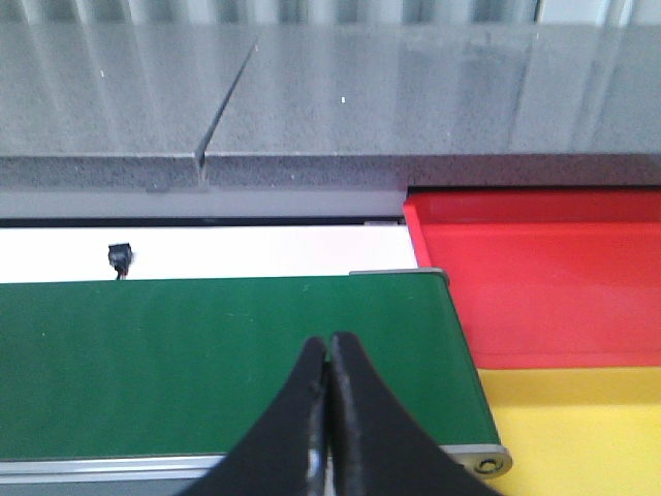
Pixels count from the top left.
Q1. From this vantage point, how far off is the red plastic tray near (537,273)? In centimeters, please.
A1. 50.9

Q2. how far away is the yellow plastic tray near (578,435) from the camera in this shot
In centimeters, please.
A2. 36.2

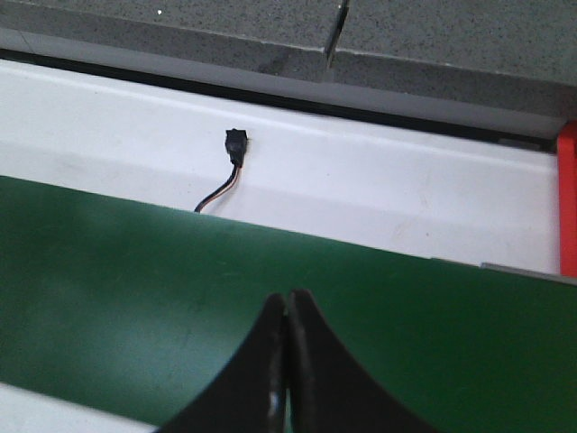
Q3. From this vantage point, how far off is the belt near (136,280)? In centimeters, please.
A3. 31.3

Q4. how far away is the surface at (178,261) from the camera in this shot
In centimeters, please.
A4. 31.9

